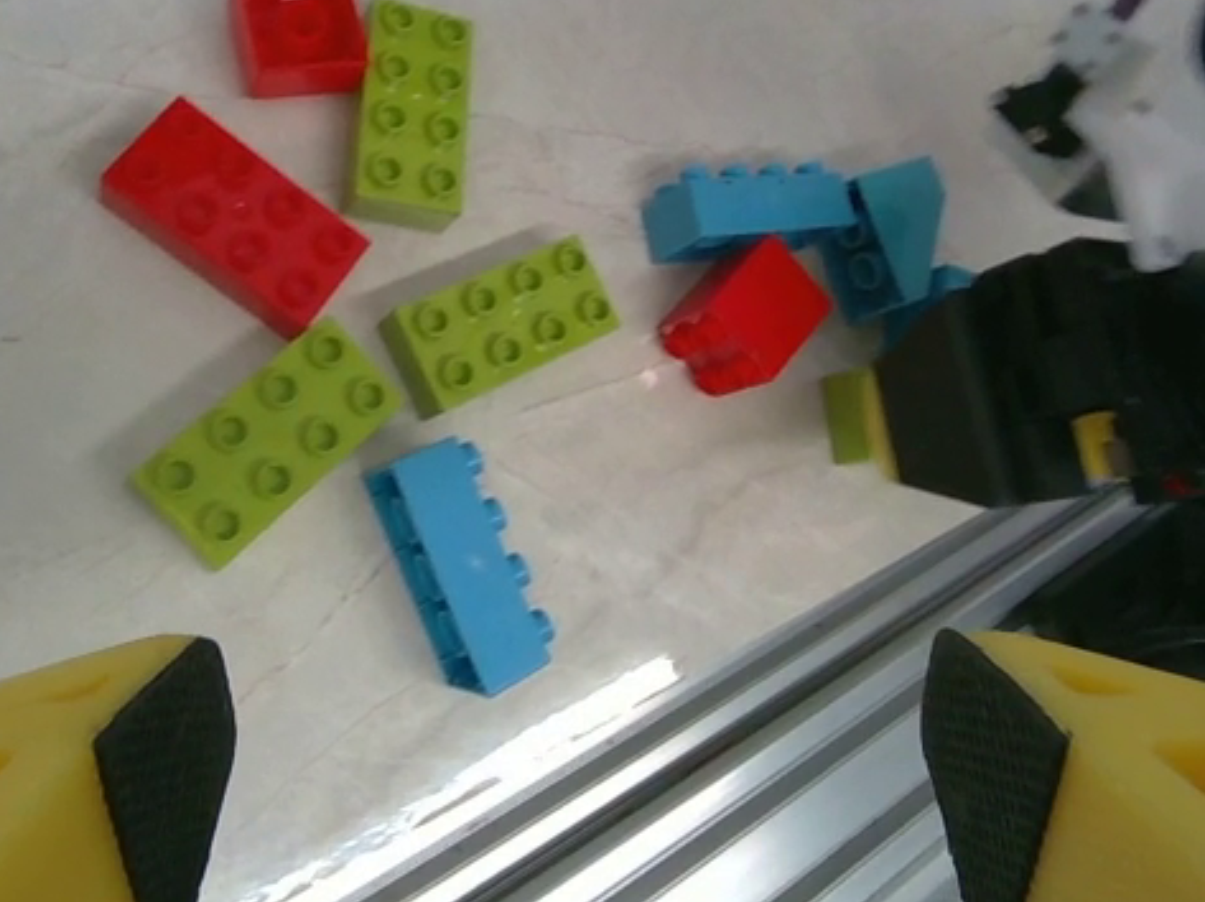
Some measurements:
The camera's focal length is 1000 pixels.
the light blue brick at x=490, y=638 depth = 25 centimetres
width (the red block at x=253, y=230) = 3 centimetres
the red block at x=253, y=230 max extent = 6 centimetres
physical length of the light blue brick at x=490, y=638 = 6 centimetres
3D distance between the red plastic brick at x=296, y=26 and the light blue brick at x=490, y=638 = 17 centimetres
